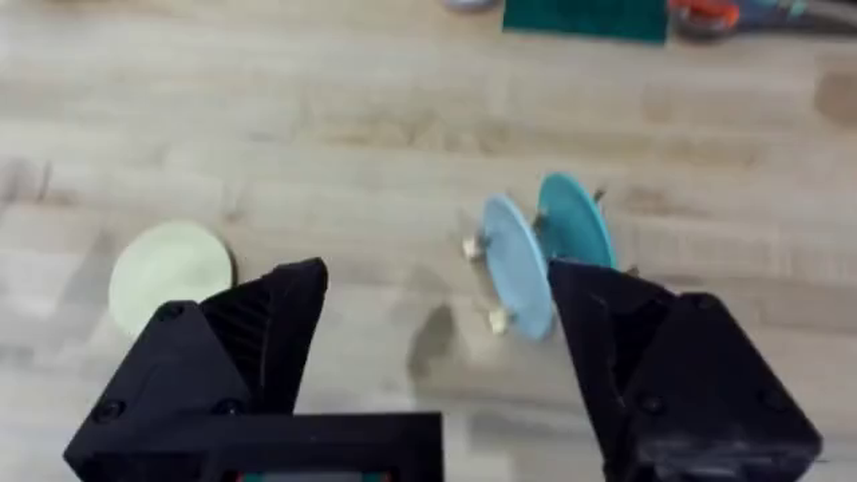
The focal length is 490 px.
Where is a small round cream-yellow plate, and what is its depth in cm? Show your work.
Position in the image: (174, 263)
Opposite edges: (108, 301), (219, 242)
Apparent size = sqrt((219 - 108)^2 + (301 - 242)^2) = 126 px
True size: about 11.7 cm
Distance from the camera = focal length * true size / apparent size = 490 * 11.7 / 126 = 45.5 cm
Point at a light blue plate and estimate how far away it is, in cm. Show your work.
Position in the image: (513, 252)
Opposite edges: (492, 196), (543, 338)
Apparent size = sqrt((543 - 492)^2 + (338 - 196)^2) = 151 px
True size: about 10.8 cm
Distance from the camera = focal length * true size / apparent size = 490 * 10.8 / 151 = 35.0 cm
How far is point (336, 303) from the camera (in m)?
0.44
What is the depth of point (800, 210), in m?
0.43
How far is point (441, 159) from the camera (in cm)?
46.5
